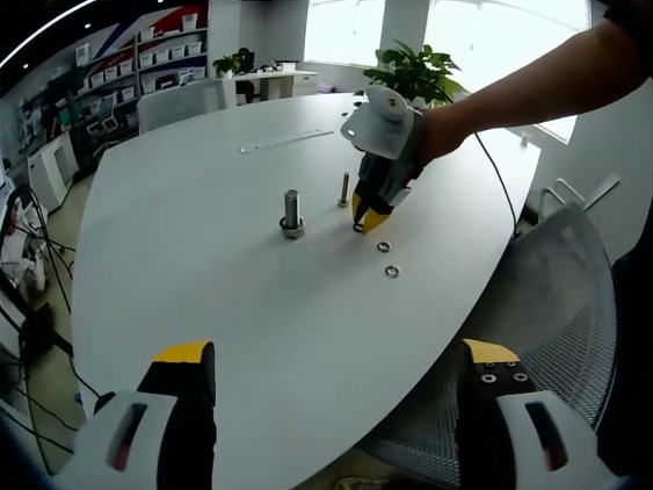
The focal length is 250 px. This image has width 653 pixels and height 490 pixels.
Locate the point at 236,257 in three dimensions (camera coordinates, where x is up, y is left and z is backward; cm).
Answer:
(-1.6, 12.0, -31.0)

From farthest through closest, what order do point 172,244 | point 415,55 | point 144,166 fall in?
point 415,55, point 144,166, point 172,244

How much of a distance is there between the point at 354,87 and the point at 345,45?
765 millimetres

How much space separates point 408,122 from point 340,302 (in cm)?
21.0

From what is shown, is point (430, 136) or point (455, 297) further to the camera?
point (455, 297)

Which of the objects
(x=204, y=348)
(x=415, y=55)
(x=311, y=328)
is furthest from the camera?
(x=415, y=55)

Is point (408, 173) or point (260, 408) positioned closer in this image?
point (260, 408)

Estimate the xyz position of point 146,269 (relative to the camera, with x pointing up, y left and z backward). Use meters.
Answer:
(-0.037, 0.253, -0.277)

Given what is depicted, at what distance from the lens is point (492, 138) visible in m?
1.01

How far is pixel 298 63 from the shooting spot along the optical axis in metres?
3.62

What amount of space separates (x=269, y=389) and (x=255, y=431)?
44 millimetres

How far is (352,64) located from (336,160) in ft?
11.75

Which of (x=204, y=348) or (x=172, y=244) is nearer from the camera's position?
(x=204, y=348)

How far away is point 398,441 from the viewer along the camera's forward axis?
15.8 centimetres

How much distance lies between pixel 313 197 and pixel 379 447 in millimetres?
377

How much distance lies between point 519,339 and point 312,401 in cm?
25.9

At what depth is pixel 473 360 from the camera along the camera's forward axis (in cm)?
8.0

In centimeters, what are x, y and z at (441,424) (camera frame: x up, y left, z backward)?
(-16.8, -10.6, -16.5)

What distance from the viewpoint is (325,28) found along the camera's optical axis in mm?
2916

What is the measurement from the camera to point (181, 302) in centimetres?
25.1

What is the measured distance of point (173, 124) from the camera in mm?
822

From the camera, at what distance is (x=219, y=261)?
302mm

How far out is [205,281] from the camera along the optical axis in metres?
0.28
